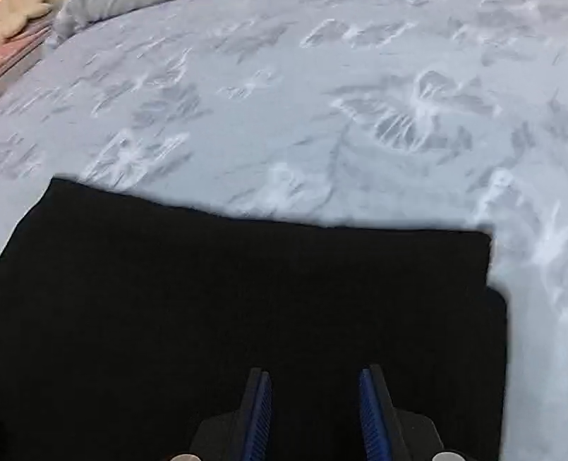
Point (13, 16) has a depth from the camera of 1798 mm.
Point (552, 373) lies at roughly 170 mm from the camera.
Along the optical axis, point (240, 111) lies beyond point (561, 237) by 196 mm.
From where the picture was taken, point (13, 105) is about 766 mm away.
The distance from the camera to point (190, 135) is 409 mm.
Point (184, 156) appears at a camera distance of 384 mm.
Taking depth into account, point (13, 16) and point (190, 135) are 2216 mm apart.
